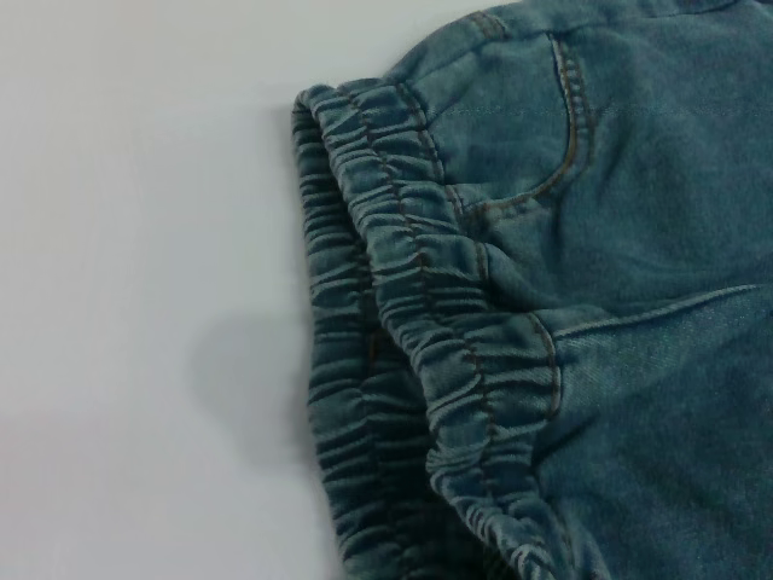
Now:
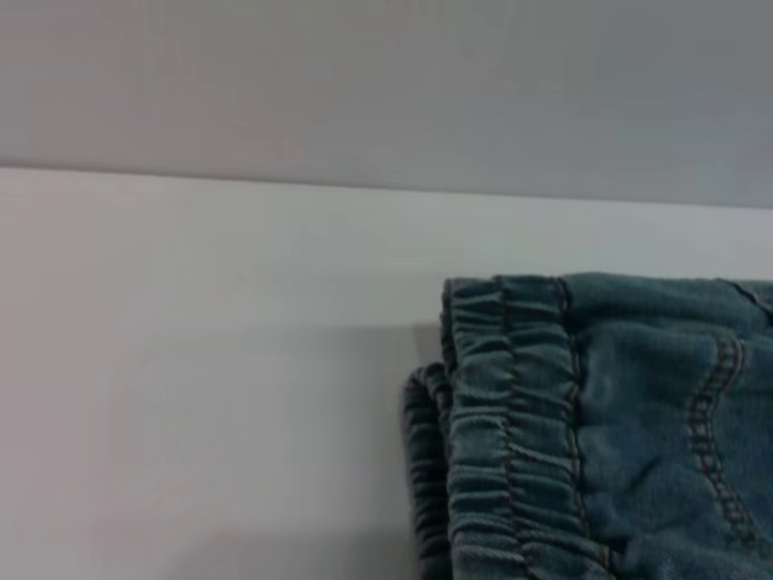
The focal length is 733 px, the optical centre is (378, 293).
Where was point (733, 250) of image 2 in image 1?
out of view
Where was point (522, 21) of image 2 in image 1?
out of view
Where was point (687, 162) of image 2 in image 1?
out of view
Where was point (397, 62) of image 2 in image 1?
out of view
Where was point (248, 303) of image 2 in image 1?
out of view
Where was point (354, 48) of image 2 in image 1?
out of view
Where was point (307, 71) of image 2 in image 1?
out of view
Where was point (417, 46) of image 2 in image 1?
out of view
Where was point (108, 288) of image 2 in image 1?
out of view
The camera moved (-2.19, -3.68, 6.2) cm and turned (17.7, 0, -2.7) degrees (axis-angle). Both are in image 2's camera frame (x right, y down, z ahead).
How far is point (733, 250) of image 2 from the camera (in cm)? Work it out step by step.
Match in image 1: out of view, so can't triangulate
Depth ~ 36.0 cm
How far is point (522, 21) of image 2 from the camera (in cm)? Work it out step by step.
Match in image 1: out of view, so can't triangulate
Depth ~ 30.8 cm
